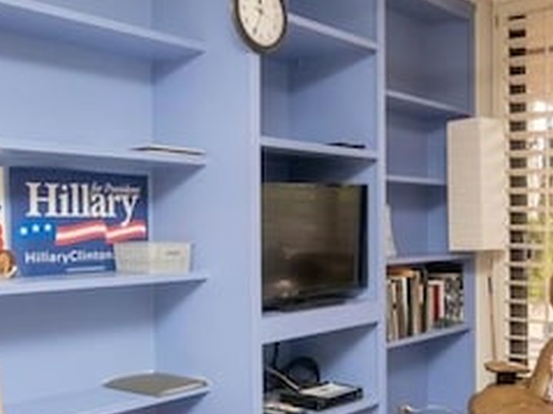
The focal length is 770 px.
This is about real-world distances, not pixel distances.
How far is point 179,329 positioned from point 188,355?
105 millimetres

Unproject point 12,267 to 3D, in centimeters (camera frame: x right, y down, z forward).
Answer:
(-82, 19, 256)

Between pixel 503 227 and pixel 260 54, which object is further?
pixel 503 227

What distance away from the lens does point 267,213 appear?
2.95 metres

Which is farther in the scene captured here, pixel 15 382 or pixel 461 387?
pixel 461 387

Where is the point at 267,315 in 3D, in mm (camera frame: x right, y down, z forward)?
(-26, 406, 2877)

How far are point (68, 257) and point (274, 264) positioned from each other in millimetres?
730

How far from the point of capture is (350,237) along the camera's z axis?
3.30 meters

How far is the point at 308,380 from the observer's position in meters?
3.42

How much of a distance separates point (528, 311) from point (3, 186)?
2.85 metres

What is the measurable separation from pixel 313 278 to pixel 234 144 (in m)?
0.67

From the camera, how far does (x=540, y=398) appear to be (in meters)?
3.33

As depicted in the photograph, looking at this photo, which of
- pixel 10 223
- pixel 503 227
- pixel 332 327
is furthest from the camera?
pixel 503 227

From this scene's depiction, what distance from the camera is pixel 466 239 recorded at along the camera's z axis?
4036 millimetres

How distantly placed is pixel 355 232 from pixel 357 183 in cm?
22

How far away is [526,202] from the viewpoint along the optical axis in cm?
423

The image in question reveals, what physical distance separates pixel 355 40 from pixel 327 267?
0.96 metres

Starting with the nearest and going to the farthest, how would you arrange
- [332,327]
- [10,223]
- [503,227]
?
[10,223] < [332,327] < [503,227]

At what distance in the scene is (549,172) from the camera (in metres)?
4.10

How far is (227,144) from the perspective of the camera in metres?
2.82

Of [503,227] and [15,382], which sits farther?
[503,227]

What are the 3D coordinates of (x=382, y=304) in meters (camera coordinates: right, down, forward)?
(0.48, 0.43, 3.38)

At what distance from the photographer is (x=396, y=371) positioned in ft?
13.8
